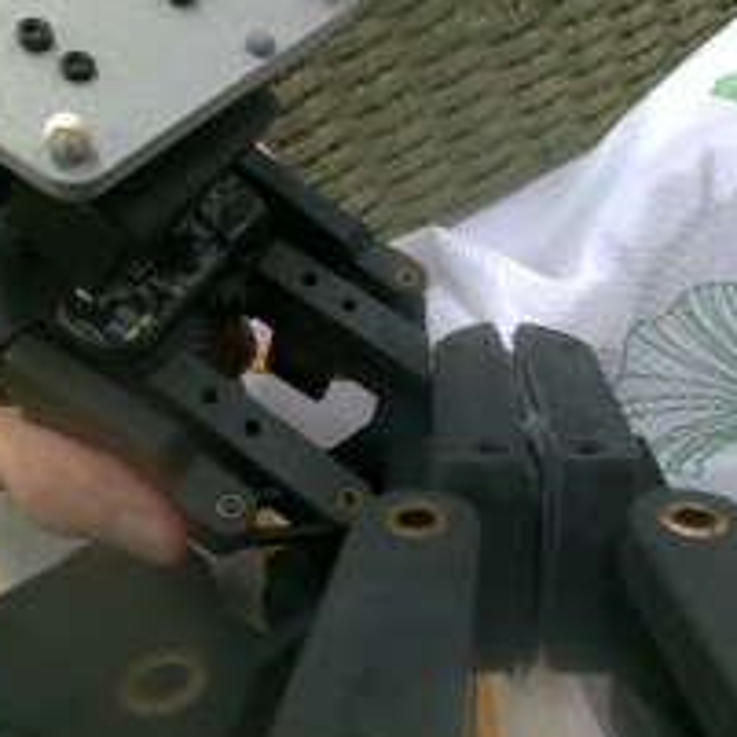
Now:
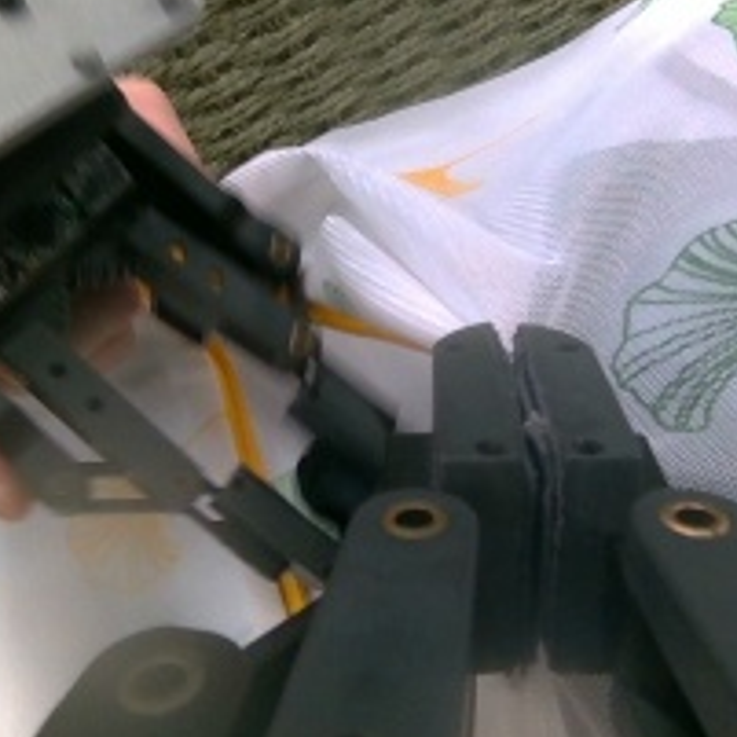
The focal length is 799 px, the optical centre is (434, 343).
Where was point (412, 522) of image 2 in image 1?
on the gripper
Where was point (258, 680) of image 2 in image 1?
on the gripper
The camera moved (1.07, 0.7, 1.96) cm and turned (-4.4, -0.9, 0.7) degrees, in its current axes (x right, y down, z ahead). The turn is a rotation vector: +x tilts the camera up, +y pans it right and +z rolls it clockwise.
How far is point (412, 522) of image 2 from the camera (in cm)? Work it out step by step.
Same point in image 1: it moves with the camera, so can't triangulate
Estimated depth ≈ 7.1 cm
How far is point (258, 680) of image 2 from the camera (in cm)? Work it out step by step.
Same point in image 1: it moves with the camera, so can't triangulate
Estimated depth ≈ 5.7 cm
